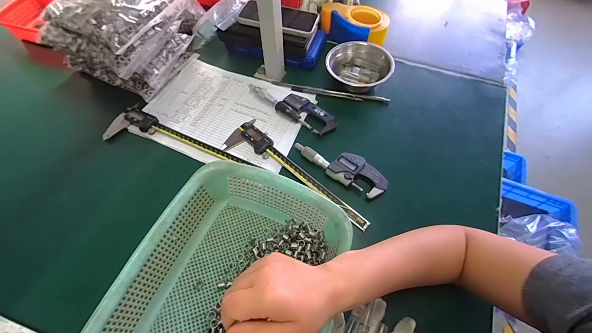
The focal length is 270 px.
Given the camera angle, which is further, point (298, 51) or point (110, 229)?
point (298, 51)

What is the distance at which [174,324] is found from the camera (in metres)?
0.337

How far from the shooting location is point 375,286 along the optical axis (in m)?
0.280

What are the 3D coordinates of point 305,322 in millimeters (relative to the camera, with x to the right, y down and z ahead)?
(8, 137, 240)

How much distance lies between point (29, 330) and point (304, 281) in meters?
0.368

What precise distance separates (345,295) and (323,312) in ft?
0.097

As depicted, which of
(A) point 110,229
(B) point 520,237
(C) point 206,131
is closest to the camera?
(A) point 110,229

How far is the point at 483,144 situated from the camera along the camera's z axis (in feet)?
1.546

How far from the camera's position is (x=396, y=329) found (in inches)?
13.11

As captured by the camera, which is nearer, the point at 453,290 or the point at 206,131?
the point at 453,290

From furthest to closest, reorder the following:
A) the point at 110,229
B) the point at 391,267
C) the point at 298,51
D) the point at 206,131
the point at 298,51 > the point at 206,131 > the point at 110,229 > the point at 391,267

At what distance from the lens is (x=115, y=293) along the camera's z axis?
11.33 inches

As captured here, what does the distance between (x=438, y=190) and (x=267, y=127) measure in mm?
313

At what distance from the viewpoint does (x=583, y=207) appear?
1143 millimetres

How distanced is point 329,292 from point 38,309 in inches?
15.43

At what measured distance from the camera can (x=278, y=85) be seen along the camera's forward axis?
1.845 feet

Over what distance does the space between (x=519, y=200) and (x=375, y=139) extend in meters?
0.601

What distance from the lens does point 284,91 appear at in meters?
0.547

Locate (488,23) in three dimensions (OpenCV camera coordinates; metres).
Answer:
(0.471, -0.350, 0.668)

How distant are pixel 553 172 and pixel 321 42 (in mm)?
1384

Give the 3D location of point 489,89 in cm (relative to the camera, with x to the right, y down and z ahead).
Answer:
(38.6, -15.4, 54.4)

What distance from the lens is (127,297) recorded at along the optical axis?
30.2cm

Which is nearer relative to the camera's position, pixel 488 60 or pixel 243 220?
pixel 243 220
